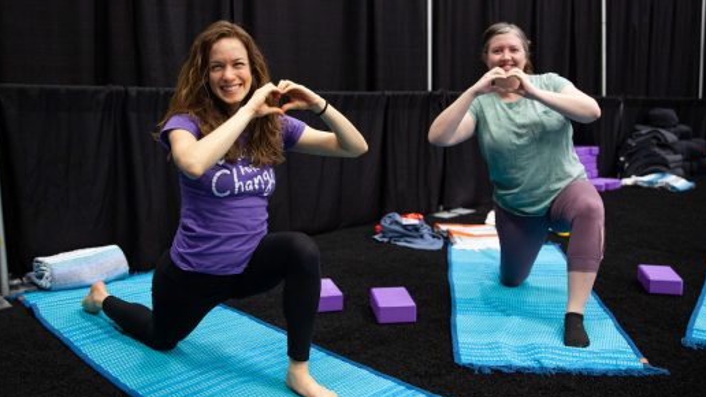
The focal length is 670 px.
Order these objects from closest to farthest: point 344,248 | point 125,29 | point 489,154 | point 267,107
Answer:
point 267,107, point 489,154, point 125,29, point 344,248

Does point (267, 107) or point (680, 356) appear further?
point (680, 356)

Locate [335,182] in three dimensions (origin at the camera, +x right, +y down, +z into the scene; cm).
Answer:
(-11, -10, 413)

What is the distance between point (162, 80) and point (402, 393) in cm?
210

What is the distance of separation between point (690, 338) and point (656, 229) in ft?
7.03

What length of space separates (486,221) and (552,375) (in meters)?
2.40

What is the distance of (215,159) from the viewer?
1661mm

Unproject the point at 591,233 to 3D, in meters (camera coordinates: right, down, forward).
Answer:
(0.82, 0.12, 2.27)

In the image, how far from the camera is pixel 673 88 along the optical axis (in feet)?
26.9

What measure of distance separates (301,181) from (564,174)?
1.85 m

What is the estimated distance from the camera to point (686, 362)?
2064 mm

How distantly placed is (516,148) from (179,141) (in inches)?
52.3

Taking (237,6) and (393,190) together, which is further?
(393,190)

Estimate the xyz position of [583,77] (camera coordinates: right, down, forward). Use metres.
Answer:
(2.22, -1.17, 6.41)

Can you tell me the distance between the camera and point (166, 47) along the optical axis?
10.7ft

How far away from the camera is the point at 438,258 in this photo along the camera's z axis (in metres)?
3.46

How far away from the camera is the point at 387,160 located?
442 cm

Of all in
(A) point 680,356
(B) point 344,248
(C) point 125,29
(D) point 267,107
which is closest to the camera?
(D) point 267,107

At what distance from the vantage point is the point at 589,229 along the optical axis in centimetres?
227

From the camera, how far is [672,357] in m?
2.10

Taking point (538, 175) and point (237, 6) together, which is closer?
point (538, 175)

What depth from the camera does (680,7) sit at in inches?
317

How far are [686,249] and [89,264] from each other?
10.0ft
